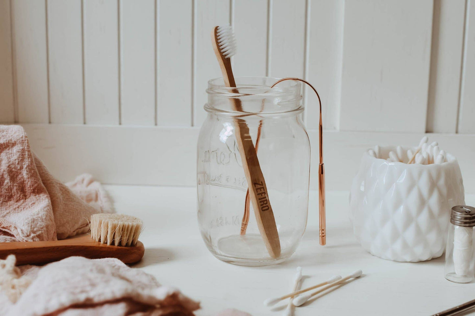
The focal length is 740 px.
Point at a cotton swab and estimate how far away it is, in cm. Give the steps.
Location: (300, 291)
Endpoints: (264, 305), (340, 277)
Span in pixels = sqrt((340 - 264)^2 + (305 - 277)^2) = 81 px
True span ≈ 5.4 cm
Distance from the camera = focal length * true span / span in pixels = 740 * 5.4 / 81 = 49.3 cm
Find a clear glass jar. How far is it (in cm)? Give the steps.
Location: (273, 165)
Endpoints: (247, 264), (258, 76)
Span in pixels = sqrt((258 - 247)^2 + (264 - 76)^2) = 188 px
True span ≈ 14.5 cm
Distance from the camera = focal length * true span / span in pixels = 740 * 14.5 / 188 = 57.1 cm
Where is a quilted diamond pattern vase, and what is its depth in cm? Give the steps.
Location: (403, 207)
Endpoints: (353, 226), (463, 184)
Span in pixels = sqrt((463 - 353)^2 + (226 - 184)^2) = 118 px
True span ≈ 8.8 cm
Distance from the camera = focal length * true span / span in pixels = 740 * 8.8 / 118 = 55.2 cm
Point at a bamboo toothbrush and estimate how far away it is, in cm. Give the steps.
Location: (247, 146)
Endpoints: (217, 27), (274, 256)
Span in pixels = sqrt((274 - 217)^2 + (256 - 27)^2) = 236 px
True span ≈ 17.3 cm
Distance from the camera = focal length * true span / span in pixels = 740 * 17.3 / 236 = 54.2 cm
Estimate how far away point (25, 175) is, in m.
0.59
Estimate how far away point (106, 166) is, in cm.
77.1
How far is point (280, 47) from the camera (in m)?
0.73
